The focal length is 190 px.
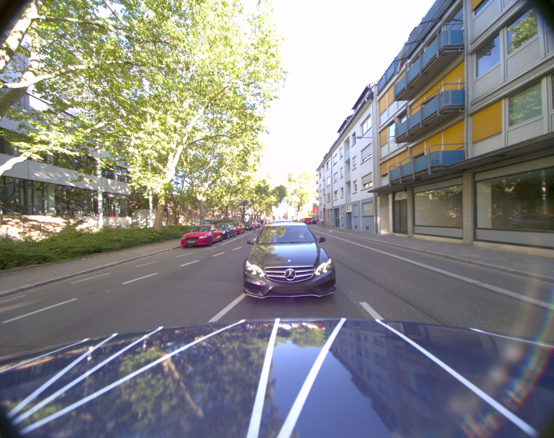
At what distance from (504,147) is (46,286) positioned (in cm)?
1620

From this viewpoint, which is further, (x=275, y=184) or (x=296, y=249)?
(x=275, y=184)

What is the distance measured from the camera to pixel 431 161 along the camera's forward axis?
9.27 meters

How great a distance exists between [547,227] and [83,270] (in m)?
28.6

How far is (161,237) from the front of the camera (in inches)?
559

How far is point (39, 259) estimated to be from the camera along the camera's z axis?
22.9 ft

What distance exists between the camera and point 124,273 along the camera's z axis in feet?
22.7

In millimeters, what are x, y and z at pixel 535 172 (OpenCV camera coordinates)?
(8809, -1665, 6664)

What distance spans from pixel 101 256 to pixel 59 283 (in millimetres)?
3984

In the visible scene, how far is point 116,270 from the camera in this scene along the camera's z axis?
747cm

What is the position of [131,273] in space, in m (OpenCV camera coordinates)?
(-5.16, 1.85, 6.85)

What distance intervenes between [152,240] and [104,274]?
6559mm

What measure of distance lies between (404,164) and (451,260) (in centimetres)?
854

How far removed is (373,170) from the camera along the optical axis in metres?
18.0

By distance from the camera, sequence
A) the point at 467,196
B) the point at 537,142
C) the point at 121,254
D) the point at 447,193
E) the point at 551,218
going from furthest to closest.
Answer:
the point at 551,218, the point at 447,193, the point at 121,254, the point at 467,196, the point at 537,142

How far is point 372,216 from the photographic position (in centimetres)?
1864

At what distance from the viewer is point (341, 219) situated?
92.4 feet

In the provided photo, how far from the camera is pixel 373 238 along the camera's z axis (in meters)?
14.9

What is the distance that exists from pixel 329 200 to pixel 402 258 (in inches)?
1138

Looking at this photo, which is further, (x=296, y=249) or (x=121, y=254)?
(x=121, y=254)

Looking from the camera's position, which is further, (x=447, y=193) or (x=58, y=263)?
(x=447, y=193)

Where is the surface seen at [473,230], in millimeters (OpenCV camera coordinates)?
(8854, 399, 8834)

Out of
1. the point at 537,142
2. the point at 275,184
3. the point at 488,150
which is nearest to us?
the point at 537,142
